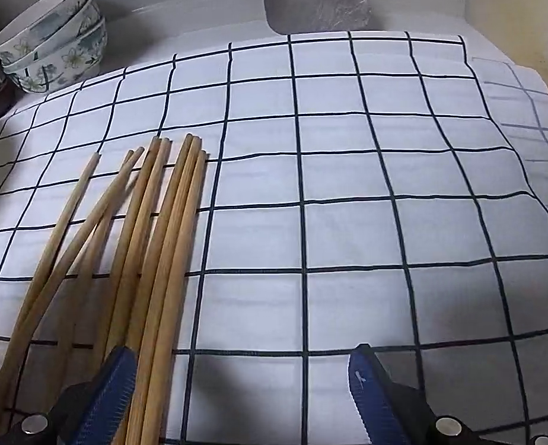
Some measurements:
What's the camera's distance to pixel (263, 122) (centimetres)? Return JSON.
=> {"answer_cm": 23}
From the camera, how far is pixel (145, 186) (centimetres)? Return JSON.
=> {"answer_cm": 21}
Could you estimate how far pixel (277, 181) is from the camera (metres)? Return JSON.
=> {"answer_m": 0.20}
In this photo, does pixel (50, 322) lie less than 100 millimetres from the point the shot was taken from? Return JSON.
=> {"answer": false}
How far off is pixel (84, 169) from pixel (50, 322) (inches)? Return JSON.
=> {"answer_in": 5}
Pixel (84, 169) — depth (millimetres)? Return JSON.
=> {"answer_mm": 231}
